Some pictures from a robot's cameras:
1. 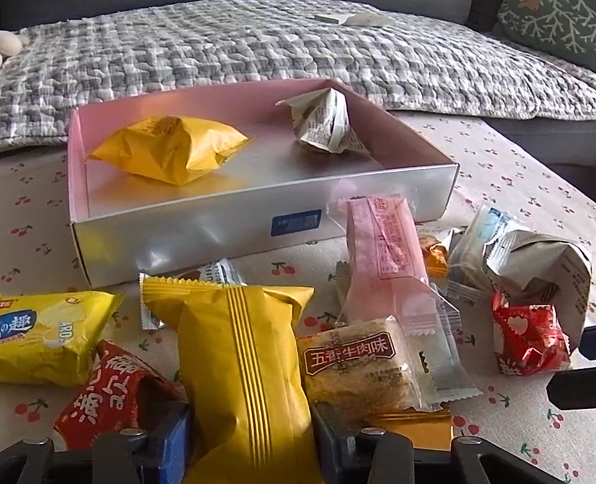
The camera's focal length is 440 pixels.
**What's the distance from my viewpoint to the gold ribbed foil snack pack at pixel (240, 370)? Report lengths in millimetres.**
129

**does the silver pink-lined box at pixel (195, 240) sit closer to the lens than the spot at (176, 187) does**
Yes

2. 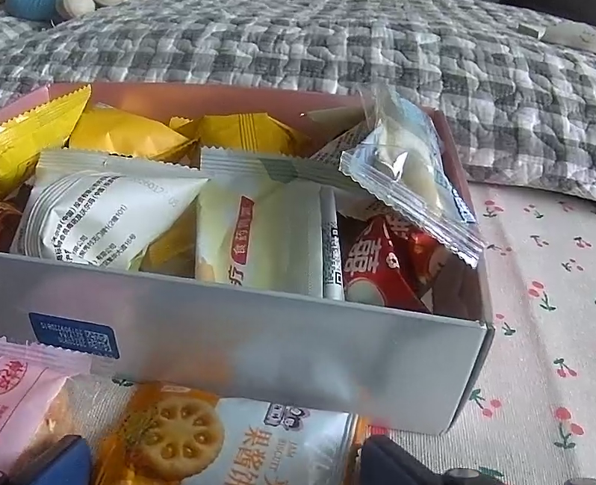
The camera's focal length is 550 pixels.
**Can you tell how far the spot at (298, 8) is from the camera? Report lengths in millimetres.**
523

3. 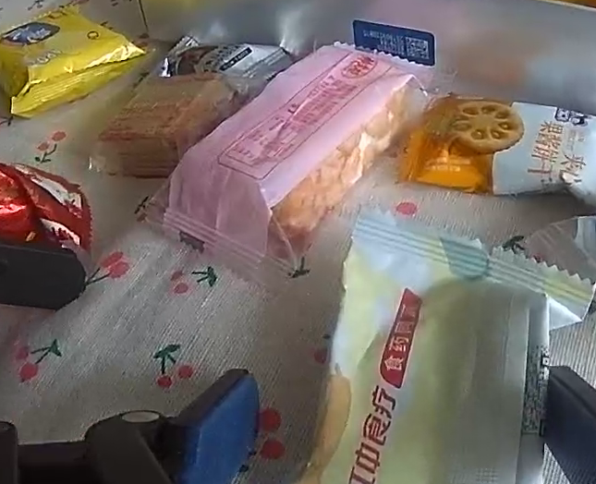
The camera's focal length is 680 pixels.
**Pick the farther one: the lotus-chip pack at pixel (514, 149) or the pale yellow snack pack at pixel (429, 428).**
lotus-chip pack

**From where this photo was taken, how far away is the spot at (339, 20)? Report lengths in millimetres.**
242

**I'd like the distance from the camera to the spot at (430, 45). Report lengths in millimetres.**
229

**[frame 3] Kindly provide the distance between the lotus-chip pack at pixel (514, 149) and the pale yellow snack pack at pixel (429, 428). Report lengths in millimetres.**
102

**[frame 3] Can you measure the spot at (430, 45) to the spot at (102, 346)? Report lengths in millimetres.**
146

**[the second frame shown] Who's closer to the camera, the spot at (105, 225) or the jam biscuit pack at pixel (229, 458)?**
jam biscuit pack at pixel (229, 458)

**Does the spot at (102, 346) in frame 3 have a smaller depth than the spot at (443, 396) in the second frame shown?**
No

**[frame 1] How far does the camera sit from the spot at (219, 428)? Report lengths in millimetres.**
117

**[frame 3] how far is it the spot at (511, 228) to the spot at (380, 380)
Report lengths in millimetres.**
81

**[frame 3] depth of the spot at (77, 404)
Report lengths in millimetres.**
169

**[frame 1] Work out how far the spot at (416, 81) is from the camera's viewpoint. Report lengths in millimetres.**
487

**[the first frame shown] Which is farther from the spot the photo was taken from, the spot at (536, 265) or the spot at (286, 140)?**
spot at (286, 140)

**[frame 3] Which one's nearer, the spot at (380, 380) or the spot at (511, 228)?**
spot at (380, 380)

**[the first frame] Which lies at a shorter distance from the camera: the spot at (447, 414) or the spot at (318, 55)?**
spot at (447, 414)

